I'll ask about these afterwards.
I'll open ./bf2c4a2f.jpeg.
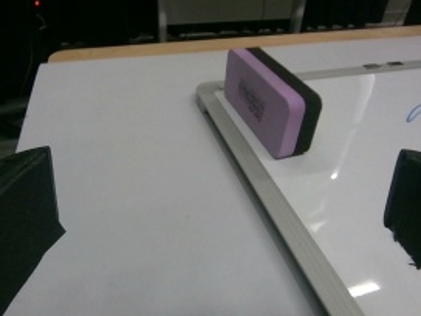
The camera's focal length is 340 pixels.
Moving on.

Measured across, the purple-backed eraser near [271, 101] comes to 5.8 cm.
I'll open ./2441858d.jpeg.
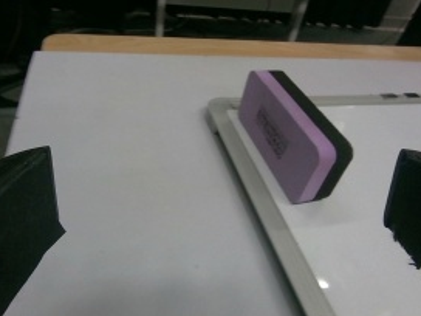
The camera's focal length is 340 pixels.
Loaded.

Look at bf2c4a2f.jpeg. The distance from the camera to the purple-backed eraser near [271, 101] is 25.0 cm.
